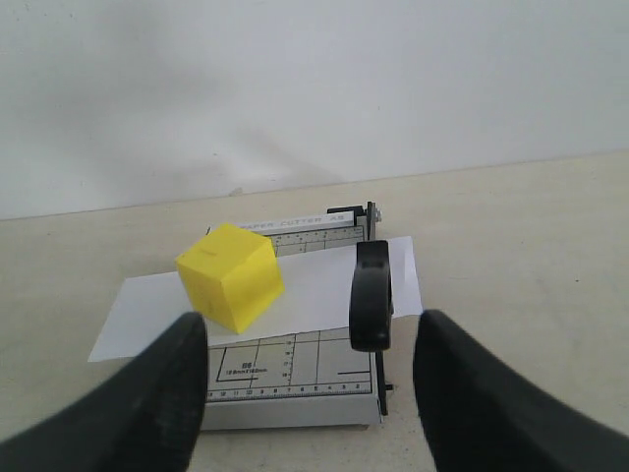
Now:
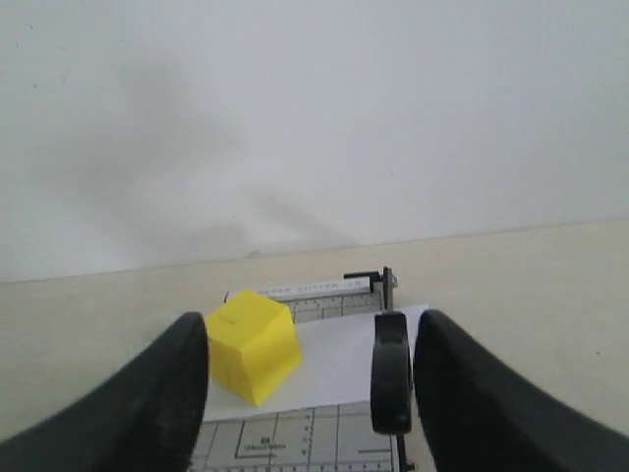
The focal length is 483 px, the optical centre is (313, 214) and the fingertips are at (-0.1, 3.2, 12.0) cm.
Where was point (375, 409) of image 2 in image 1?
[354, 328]
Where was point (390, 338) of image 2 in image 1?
[371, 263]
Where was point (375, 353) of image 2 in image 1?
[355, 277]
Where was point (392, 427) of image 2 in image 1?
[371, 344]
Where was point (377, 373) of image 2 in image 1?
[357, 295]
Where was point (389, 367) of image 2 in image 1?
[369, 289]
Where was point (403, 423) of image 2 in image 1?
[382, 340]
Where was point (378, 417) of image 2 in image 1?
[357, 335]
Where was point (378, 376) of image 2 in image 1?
[358, 297]
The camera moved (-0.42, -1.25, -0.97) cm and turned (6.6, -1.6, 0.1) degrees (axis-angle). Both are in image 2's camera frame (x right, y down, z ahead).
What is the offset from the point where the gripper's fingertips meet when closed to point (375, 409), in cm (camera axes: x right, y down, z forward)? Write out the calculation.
Same point in image 1: (354, 328)
Lens distortion: small
Without the rotation = (354, 328) rotated by (-6.6, 1.6, -0.1) degrees = (370, 389)
Disparity in y = 389 - 409 = -20 px
Pixels from centre = 389 - 214 = 175 px
Depth = (focal length * move down - pixels from centre * move ahead) / disparity = (483 * (-1.25) - 175 * (-0.97)) / (-20) = (-603.75 - (-169.75)) / (-20) = -434 / (-20) = 21.7 cm
Right of the camera = (x - centre x) * depth / focal length = (375 - 313) * 21.7 / 483 = 2.8 cm
Down from the camera = (y - centre y) * depth / focal length = (409 - 214) * 21.7 / 483 = 8.8 cm
From the fingertips = (right, down, depth) - fingertips = (2.8, 8.8, 21.7) - (-0.1, 3.2, 12.0) = (2.9, 5.6, 9.7) cm
Between the fingers? no
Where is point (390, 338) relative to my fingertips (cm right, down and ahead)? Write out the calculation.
Same point in image 1: (371, 263)
Lens distortion: small
Without the rotation = (371, 263) rotated by (-6.6, 1.6, -0.1) degrees = (386, 320)
Disparity in y = 320 - 338 = -18 px
Pixels from centre = 320 - 214 = 106 px
Depth = (focal length * move down - pixels from centre * move ahead) / disparity = (483 * (-1.25) - 106 * (-0.97)) / (-18) = (-603.75 - (-102.82)) / (-18) = -500.93 / (-18) = 27.8 cm
Right of the camera = (x - centre x) * depth / focal length = (390 - 313) * 27.8 / 483 = 4.4 cm
Down from the camera = (y - centre y) * depth / focal length = (338 - 214) * 27.8 / 483 = 7.1 cm
From the fingertips = (right, down, depth) - fingertips = (4.4, 7.1, 27.8) - (-0.1, 3.2, 12.0) = (4.5, 3.9, 15.8) cm
Between the fingers? no
